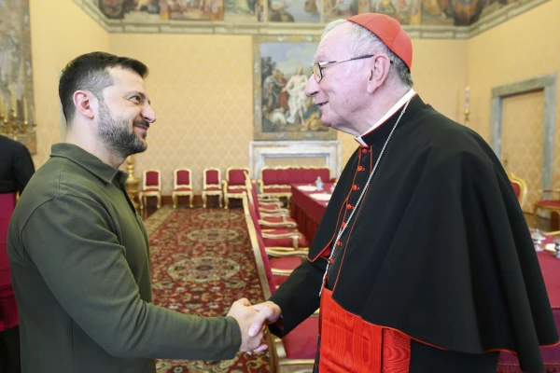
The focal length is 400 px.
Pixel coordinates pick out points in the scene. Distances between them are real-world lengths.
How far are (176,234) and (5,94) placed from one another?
3.58 meters

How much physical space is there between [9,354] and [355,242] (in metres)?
2.69

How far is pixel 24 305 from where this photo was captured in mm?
1178

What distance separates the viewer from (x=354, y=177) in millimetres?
1485

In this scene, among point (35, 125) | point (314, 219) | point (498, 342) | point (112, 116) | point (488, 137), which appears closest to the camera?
point (498, 342)

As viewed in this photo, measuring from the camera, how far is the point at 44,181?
1082 millimetres

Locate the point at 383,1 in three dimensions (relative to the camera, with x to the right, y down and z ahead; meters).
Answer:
(3.01, -5.40, 11.52)

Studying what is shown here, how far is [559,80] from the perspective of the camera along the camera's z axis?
8406mm

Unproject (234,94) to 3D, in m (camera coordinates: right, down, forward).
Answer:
(-1.34, -2.71, 11.67)

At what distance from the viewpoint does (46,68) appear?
7.79 meters

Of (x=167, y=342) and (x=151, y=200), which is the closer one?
(x=167, y=342)

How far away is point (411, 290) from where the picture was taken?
3.26 ft

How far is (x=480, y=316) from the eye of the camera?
1.00m

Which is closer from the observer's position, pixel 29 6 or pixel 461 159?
pixel 461 159

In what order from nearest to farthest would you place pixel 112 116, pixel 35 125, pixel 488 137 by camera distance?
pixel 112 116
pixel 35 125
pixel 488 137

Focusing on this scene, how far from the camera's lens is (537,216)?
816 cm

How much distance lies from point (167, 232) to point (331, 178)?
518 centimetres

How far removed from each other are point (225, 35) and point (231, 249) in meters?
7.55

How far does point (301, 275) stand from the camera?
64.6 inches

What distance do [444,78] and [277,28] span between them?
530 centimetres

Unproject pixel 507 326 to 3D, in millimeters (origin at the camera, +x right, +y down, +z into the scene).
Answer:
(578, 357, 1006)

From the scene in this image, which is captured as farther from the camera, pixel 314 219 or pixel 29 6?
pixel 29 6

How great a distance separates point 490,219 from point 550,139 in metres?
9.47
